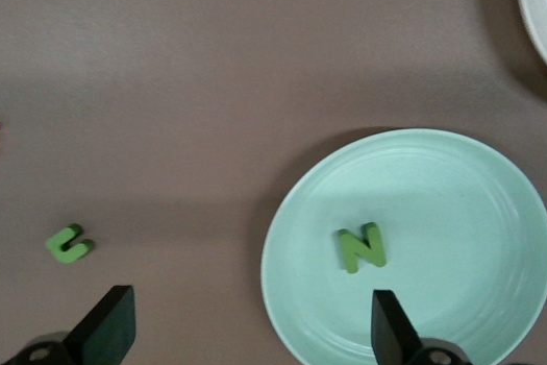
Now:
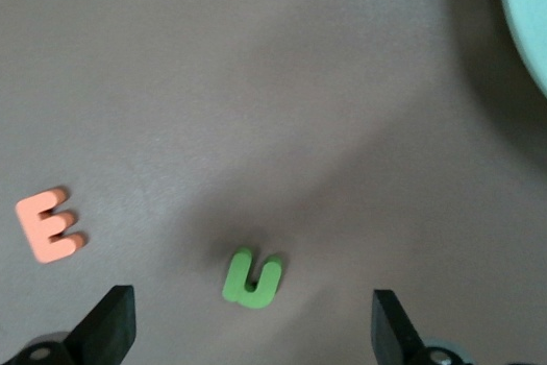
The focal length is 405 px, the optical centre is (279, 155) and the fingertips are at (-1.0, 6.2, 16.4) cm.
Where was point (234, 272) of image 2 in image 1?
[60, 236]
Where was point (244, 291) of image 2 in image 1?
[58, 248]
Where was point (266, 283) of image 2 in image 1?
[74, 251]
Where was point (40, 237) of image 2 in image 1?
out of view
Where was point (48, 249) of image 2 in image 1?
out of view
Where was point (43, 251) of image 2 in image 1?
out of view
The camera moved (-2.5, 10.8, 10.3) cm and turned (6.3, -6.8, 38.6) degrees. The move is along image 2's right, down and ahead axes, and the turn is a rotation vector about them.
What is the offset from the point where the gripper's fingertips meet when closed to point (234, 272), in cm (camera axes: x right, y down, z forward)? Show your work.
Same point in image 1: (60, 236)
Lens distortion: small
Without the rotation = (60, 236) rotated by (-6.3, 6.8, -38.6) degrees = (218, 381)
Parallax in y = 381 - 272 = 109 px
Pixels from centre = 381 - 155 = 226 px
Depth = (focal length × move down - pixels from centre × move ahead) / parallax = (405 × 10.8 - 226 × 10.3) / 109 = (4374 - 2327.8) / 109 = 2046.2 / 109 = 18.8 cm
Right of the camera = (x - centre x) × depth / focal length = (234 - 279) × 18.8 / 405 = -2.1 cm
Down from the camera = (y - centre y) × depth / focal length = (272 - 155) × 18.8 / 405 = 5.4 cm
From the fingertips = (right, down, depth) - fingertips = (-2.1, 5.4, 18.8) - (-1.0, 6.2, 16.4) = (-1.1, -0.8, 2.4) cm
Would the fingertips close on that exact spot? no
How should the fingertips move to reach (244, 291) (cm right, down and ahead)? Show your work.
Same point in image 1: (58, 248)
Lens distortion: small
Without the rotation = (58, 248) rotated by (-6.3, 6.8, -38.6) degrees = (223, 392)
Parallax in y = 392 - 291 = 101 px
Pixels from centre = 392 - 155 = 237 px
Depth = (focal length × move down - pixels from centre × move ahead) / parallax = (405 × 10.8 - 237 × 10.3) / 101 = (4374 - 2441.1) / 101 = 1932.9 / 101 = 19.1 cm
Right of the camera = (x - centre x) × depth / focal length = (244 - 279) × 19.1 / 405 = -1.7 cm
Down from the camera = (y - centre y) × depth / focal length = (291 - 155) × 19.1 / 405 = 6.4 cm
From the fingertips = (right, down, depth) - fingertips = (-1.7, 6.4, 19.1) - (-1.0, 6.2, 16.4) = (-0.7, 0.2, 2.7) cm
Would the fingertips close on that exact spot? no
